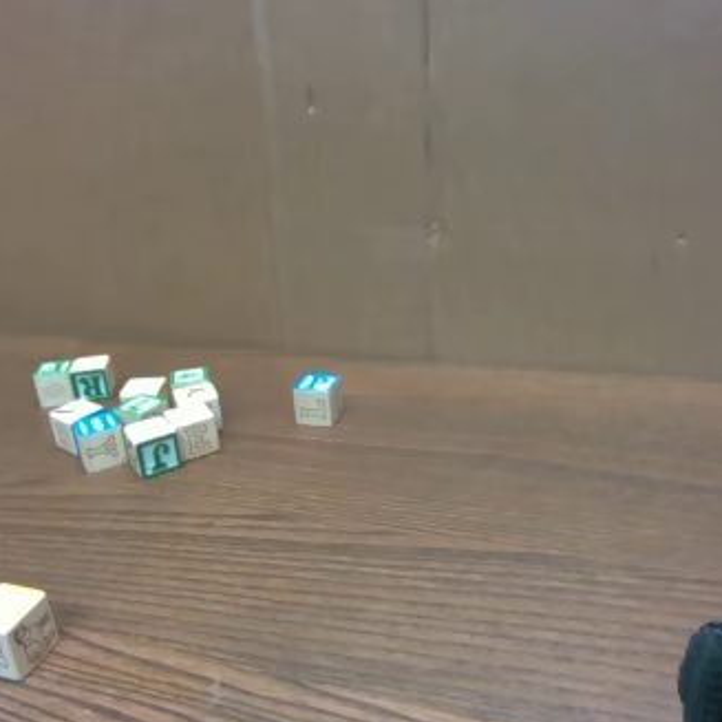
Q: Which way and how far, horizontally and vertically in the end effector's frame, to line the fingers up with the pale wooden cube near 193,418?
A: 10.8cm to the left; 15.7cm down
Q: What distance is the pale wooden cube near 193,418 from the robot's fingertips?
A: 43.1cm
